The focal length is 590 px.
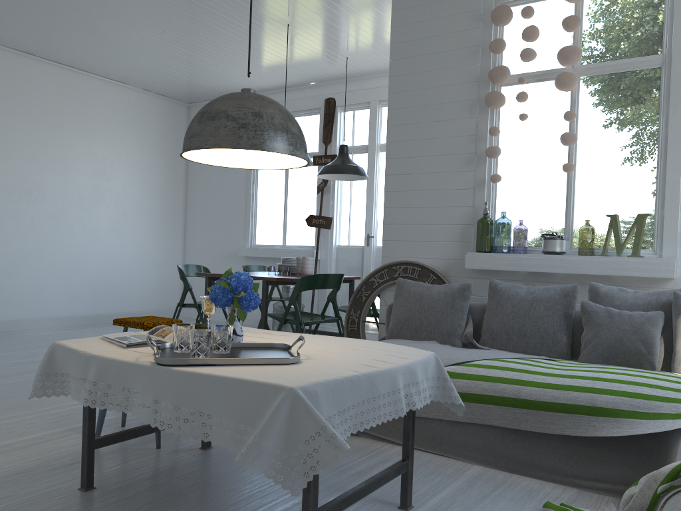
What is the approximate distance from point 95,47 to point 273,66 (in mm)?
2259

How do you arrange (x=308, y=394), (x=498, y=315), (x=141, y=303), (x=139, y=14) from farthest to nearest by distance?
(x=141, y=303) > (x=139, y=14) > (x=498, y=315) > (x=308, y=394)

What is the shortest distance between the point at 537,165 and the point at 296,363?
3118mm

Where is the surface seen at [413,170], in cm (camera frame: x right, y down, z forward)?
(65, -85, 520)

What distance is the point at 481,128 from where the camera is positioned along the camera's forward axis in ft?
15.9

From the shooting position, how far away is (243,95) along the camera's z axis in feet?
8.56

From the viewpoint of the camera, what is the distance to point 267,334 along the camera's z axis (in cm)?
325

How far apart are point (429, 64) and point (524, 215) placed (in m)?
1.57

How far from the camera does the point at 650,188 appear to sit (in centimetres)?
424

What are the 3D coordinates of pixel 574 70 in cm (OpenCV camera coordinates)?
(179, -150, 452)

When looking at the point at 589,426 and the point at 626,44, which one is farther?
the point at 626,44

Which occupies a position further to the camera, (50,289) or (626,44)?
(50,289)

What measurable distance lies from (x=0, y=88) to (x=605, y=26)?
279 inches

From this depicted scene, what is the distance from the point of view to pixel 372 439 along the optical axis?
3741mm

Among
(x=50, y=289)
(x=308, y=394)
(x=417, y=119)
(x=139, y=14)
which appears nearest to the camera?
(x=308, y=394)

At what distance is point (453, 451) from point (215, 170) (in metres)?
7.44

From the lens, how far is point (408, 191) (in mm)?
5229

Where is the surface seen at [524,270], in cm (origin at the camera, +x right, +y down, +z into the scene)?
(140, 3, 450)

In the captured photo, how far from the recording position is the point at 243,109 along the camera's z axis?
99.7 inches

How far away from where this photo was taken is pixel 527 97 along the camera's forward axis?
4.57 m

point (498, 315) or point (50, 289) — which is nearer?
point (498, 315)

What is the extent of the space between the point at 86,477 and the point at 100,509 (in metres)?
0.24

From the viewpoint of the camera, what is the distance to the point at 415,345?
411 cm
